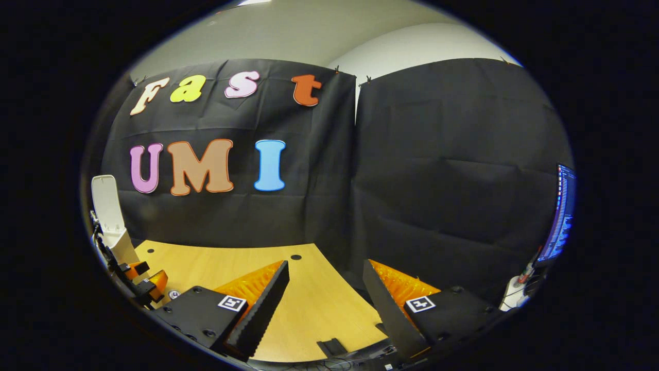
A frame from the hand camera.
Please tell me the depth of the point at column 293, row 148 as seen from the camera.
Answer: 92.1 centimetres
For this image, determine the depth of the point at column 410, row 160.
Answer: 71.6 centimetres
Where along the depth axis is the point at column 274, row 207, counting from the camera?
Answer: 89.9 centimetres
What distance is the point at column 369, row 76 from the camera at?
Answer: 107.3 centimetres
